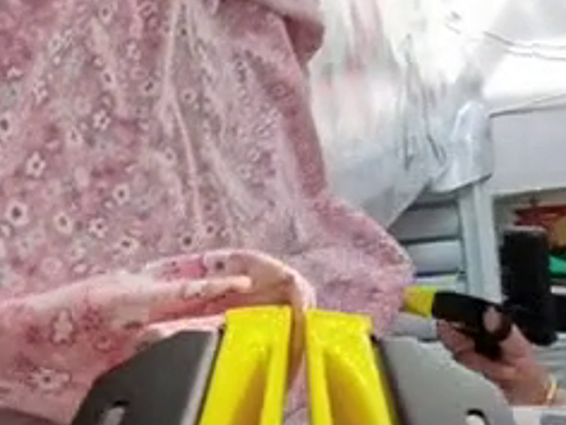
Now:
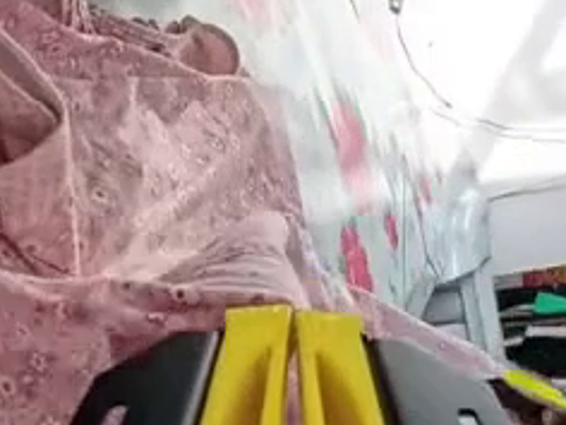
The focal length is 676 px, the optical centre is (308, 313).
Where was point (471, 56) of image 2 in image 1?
out of view
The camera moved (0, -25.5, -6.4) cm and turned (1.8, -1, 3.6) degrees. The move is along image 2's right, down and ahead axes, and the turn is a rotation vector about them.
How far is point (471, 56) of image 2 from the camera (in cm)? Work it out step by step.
Same point in image 1: out of view, so can't triangulate
Depth ≈ 217.9 cm
